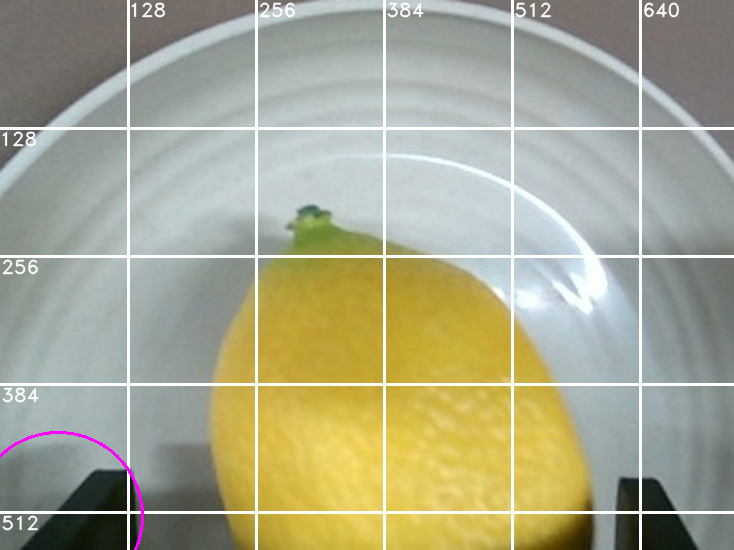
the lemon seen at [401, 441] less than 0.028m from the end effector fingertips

no

